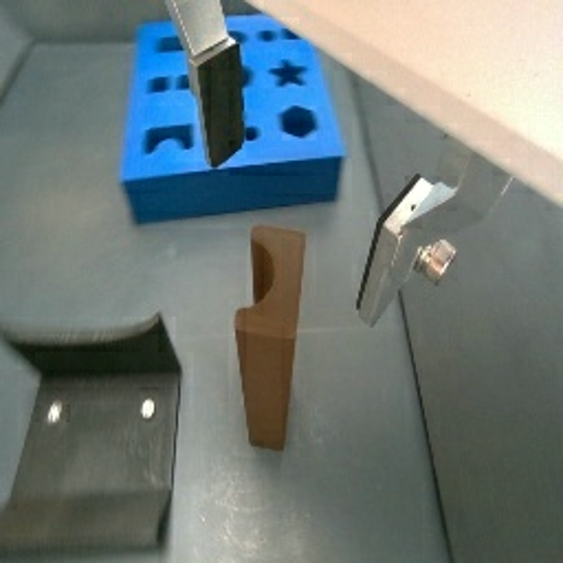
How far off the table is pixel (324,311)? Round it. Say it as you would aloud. zero centimetres
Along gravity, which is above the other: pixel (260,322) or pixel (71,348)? pixel (260,322)
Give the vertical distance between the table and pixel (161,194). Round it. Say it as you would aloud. three centimetres
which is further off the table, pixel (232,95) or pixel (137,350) pixel (232,95)
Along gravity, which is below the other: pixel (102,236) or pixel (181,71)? pixel (102,236)
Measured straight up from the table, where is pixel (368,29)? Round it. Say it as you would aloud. twenty-five centimetres
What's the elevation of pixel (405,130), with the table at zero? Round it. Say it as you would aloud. four centimetres
